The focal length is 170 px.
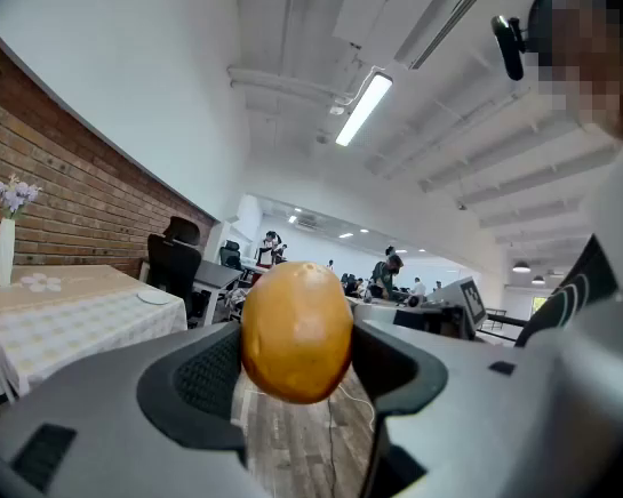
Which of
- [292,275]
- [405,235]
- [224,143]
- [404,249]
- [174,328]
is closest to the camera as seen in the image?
[292,275]

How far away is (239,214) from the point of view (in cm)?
315.4

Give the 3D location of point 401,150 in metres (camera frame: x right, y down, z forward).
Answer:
(1.761, -1.864, 2.821)

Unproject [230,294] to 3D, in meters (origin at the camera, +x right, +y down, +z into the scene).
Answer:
(-1.080, 0.620, 2.138)

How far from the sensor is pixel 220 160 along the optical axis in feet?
6.534

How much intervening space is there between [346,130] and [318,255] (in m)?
4.607

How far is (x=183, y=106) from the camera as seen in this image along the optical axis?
2.949ft

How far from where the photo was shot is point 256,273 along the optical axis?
3.712 m

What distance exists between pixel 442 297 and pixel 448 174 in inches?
168.70

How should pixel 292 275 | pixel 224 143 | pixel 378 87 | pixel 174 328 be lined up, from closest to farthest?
1. pixel 292 275
2. pixel 174 328
3. pixel 378 87
4. pixel 224 143

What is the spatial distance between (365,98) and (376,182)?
2.461 meters

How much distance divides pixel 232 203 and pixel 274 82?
7.062ft

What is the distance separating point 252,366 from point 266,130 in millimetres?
3540

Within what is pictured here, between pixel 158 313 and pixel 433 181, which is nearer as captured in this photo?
pixel 158 313

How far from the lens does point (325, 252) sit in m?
6.301

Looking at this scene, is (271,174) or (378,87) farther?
(271,174)

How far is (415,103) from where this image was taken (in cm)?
176.5

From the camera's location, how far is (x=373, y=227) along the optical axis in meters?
3.694

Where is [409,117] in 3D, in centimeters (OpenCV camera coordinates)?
(154.1, -198.0, 203.2)

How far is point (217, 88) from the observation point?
3.900 feet

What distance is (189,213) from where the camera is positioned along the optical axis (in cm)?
187.4

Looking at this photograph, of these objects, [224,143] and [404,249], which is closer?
[224,143]

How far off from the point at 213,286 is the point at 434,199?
17.535 ft
